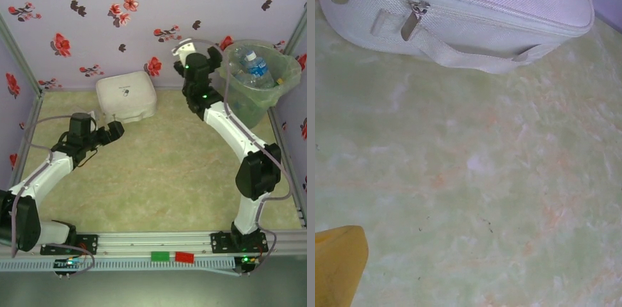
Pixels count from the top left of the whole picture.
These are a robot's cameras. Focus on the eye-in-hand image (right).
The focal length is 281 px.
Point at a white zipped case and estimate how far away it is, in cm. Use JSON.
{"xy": [466, 8], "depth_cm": 20.6}
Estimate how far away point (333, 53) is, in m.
0.228
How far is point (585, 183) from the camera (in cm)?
37.7
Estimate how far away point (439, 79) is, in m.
0.282
